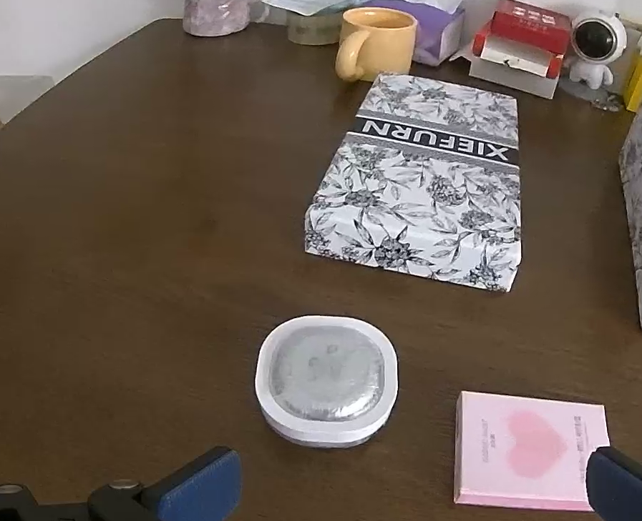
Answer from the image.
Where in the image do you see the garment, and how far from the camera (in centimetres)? Not in view
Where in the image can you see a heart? (529, 448)
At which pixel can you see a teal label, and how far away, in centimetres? Not in the image
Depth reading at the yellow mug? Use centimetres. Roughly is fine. 60
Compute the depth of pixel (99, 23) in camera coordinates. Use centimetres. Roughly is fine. 91
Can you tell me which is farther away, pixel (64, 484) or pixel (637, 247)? pixel (637, 247)
